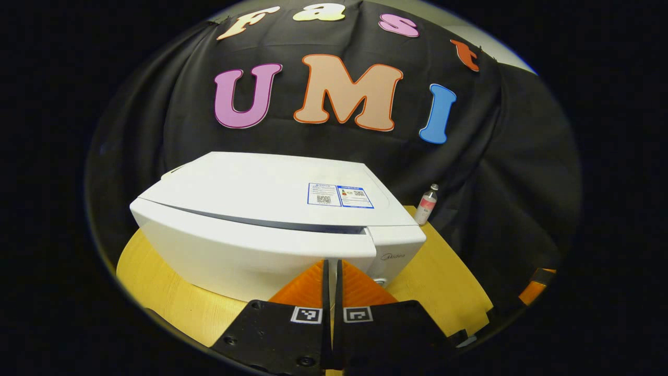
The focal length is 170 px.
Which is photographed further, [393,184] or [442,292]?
[393,184]

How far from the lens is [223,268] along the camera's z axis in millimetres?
139

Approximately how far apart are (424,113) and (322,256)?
0.64 meters

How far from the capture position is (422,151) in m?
0.57

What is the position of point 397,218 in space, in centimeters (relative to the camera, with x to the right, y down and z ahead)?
(7.6, 3.7, 18.7)

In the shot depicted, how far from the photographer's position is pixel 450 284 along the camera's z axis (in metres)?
0.30

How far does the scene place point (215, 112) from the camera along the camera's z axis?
0.49 metres

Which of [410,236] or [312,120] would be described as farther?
[312,120]

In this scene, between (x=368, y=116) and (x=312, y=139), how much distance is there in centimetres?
21.3

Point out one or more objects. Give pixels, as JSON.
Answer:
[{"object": "counter", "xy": [173, 300]}]

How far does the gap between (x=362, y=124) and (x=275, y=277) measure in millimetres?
543

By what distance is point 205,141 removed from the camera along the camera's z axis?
1.758 feet

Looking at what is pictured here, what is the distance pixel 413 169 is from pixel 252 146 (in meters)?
0.64

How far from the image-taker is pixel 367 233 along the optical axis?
15.9 centimetres

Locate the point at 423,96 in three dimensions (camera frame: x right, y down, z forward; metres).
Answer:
(0.333, -0.397, 0.459)

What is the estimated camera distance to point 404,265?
18.2 centimetres

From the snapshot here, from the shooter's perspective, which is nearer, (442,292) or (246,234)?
(246,234)

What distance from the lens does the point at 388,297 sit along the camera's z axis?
0.265ft
